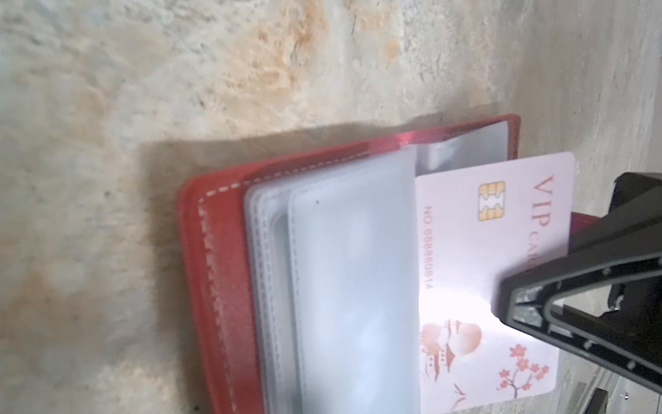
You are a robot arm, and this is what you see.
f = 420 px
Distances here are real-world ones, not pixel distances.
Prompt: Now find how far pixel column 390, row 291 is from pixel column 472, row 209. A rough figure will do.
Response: That's roughly 41 millimeters.

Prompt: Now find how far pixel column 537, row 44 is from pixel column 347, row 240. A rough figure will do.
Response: That's roughly 159 millimeters.

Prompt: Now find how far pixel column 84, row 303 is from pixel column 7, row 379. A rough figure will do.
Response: That's roughly 14 millimeters.

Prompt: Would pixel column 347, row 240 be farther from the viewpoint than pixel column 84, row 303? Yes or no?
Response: Yes

